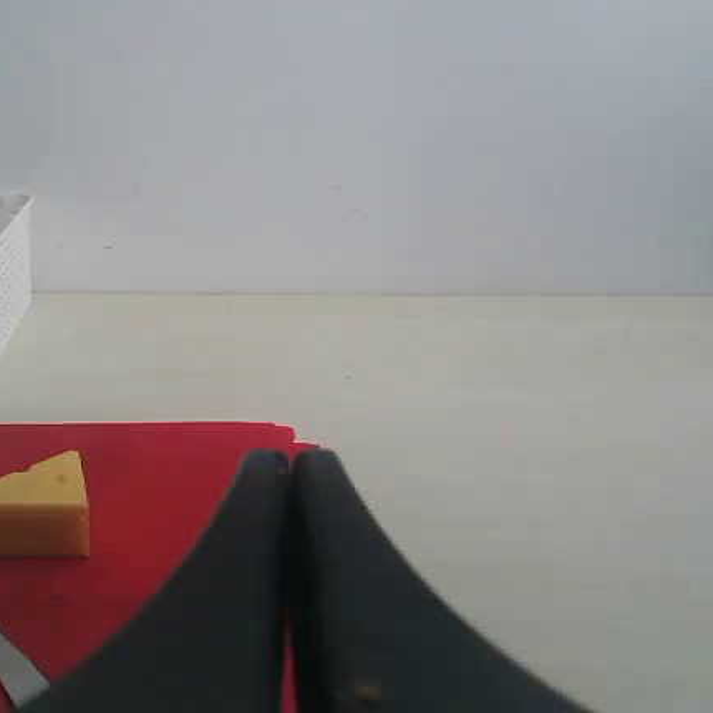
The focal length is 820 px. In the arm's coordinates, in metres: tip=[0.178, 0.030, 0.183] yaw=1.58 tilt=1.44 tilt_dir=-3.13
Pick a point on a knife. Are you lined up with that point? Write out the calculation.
Knife: pixel (14, 670)
Where the gripper would land if it went straight down: below the image
Error right in the image ≈ -0.109 m
Error up in the image ≈ 0.140 m
Image right, in the arm's axes = (cos(yaw), sin(yaw)) = (cos(1.58), sin(1.58)) = (-0.009, 1.000)
Image up, in the arm's axes = (-sin(yaw), cos(yaw)) = (-1.000, -0.009)
Move = error right × image right + error up × image up = -0.109 × (-0.009, 1.000) + 0.140 × (-1.000, -0.009) = (-0.139, -0.110) m
Goal = tip + move = (0.178, 0.030) + (-0.139, -0.110) = (0.039, -0.080) m
Distance to move = √((-0.139)² + (-0.110)²) = 0.177 m
Lined up (within 0.02 m)? 0.177 ≥ 0.02, so no
